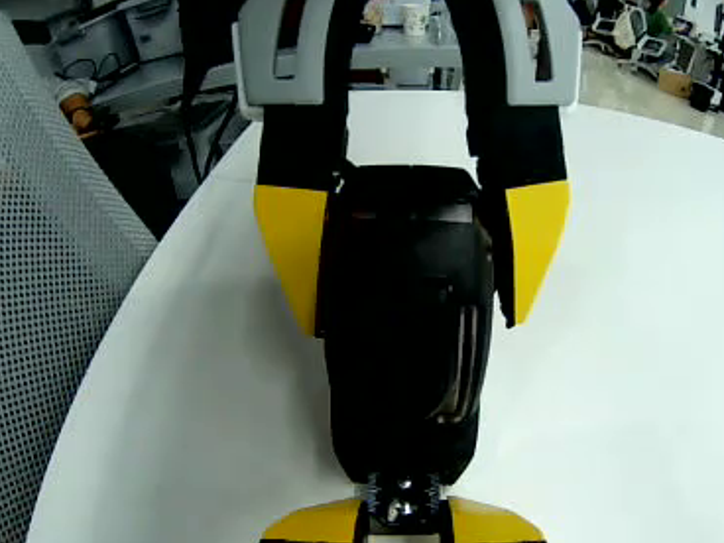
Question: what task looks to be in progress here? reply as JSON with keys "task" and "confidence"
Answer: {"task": "gripping or handling a dark object over a table", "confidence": "medium"}

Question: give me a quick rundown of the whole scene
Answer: Black and yellow gripper fingers sit on either side of a dark, glossy object above a white table with a curved edge. There's a grey perforated mesh surface on the left. The background looks like an office or lab, with chairs, a cardboard box and a cup on a cluttered surface.

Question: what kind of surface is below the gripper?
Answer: It's a smooth white tabletop with a curved edge.

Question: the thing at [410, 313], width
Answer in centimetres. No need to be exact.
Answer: 4

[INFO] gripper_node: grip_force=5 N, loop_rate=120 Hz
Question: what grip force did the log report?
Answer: The log reported a grip force of 5 N.

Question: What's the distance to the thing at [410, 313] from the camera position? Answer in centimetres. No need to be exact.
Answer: 10

